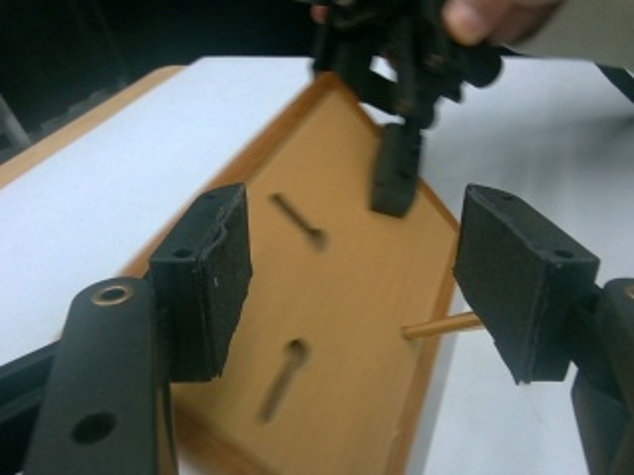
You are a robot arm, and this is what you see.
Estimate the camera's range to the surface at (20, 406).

Looks like 6.6 cm.

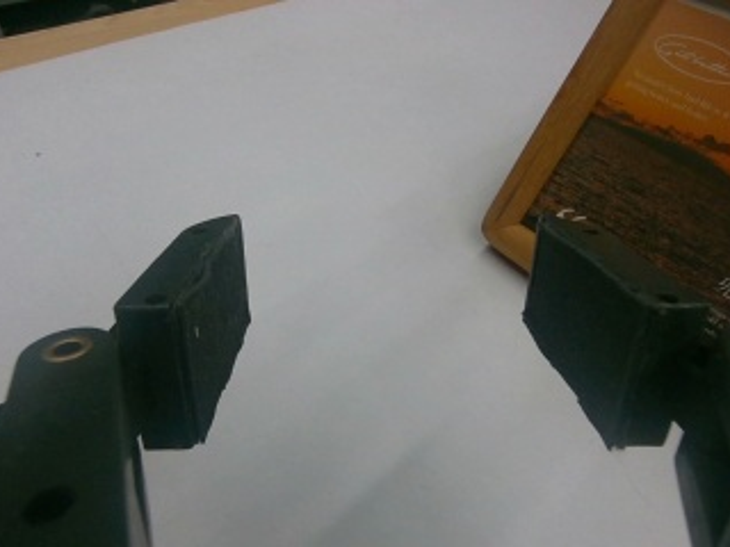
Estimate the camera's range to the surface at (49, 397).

Looks like 6.2 cm.

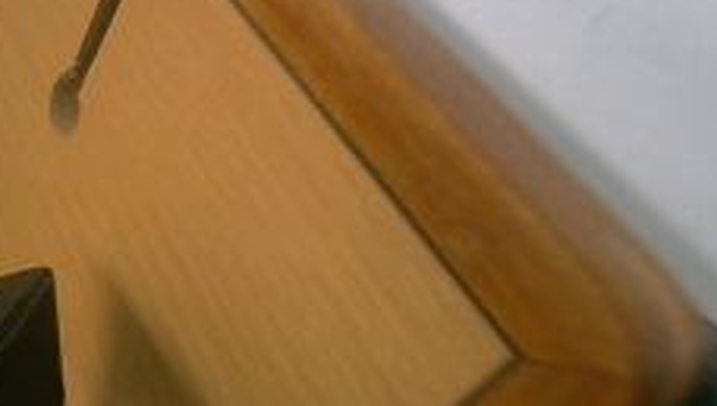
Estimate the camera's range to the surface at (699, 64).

Looks like 14.7 cm.

